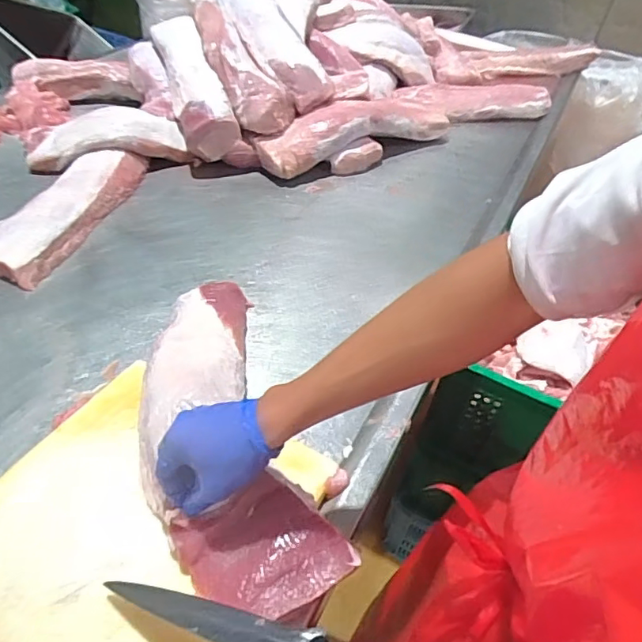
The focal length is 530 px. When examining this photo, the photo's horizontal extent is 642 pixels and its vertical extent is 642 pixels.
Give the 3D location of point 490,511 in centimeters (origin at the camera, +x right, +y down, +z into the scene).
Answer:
(14.5, 16.3, 45.7)

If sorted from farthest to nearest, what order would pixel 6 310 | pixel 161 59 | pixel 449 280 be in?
pixel 161 59, pixel 6 310, pixel 449 280

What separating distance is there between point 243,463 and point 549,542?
262 millimetres

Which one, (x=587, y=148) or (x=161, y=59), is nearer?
(x=161, y=59)

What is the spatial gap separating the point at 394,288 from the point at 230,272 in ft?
0.899

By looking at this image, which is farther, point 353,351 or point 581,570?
point 353,351

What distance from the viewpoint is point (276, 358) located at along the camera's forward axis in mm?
752

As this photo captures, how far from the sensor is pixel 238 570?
487mm

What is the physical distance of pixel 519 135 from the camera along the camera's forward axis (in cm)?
138.9

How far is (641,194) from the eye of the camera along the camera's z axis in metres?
0.294

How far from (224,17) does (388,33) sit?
45.7 cm

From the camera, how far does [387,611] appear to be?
0.647 metres

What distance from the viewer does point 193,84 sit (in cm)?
111.3

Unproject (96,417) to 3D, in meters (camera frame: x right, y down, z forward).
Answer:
(-0.267, 0.114, 0.633)

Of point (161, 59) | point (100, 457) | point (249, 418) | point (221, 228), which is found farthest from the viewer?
point (161, 59)

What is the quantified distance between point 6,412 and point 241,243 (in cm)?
45.2

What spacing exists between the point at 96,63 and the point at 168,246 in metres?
0.685

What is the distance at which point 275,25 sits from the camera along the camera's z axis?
1.144 meters

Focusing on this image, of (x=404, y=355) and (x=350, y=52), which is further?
(x=350, y=52)

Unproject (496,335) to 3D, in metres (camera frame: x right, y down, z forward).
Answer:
(0.131, 0.011, 0.399)

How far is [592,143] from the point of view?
2004mm

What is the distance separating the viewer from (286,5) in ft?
4.096

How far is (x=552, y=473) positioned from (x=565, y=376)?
636 millimetres
